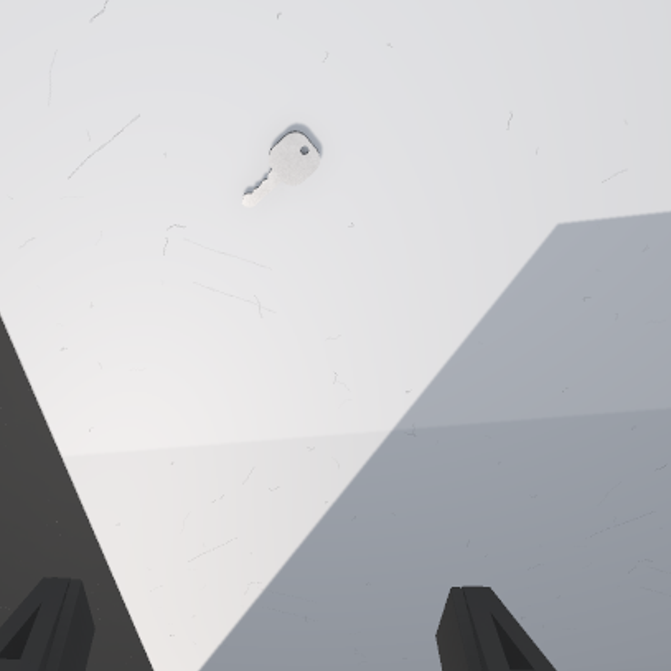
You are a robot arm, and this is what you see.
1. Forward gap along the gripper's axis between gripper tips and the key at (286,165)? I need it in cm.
24.9 centimeters
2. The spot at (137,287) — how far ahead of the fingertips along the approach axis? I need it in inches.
9.9 inches
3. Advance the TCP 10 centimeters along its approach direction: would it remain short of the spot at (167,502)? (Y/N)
Y
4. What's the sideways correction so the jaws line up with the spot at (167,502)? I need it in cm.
7.2 centimeters to the left
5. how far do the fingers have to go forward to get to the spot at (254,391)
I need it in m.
0.250 meters
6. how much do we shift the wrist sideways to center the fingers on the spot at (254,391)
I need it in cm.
1.0 centimeters to the left
